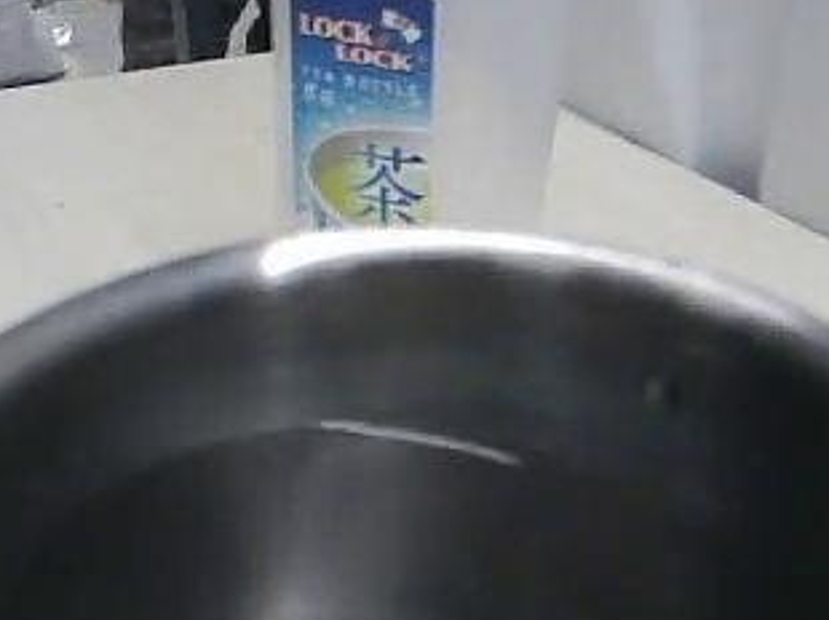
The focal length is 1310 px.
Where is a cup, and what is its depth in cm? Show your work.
Position in the image: (429, 22)
Endpoints: (276, 17), (565, 17)
Span in the image = 565 - 276 = 289 px
True span ≈ 7.1 cm
Distance from the camera = focal length * true span / span in the image = 1310 * 7.1 / 289 = 32.2 cm
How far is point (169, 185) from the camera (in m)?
0.527
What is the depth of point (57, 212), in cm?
50.0
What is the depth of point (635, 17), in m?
0.562
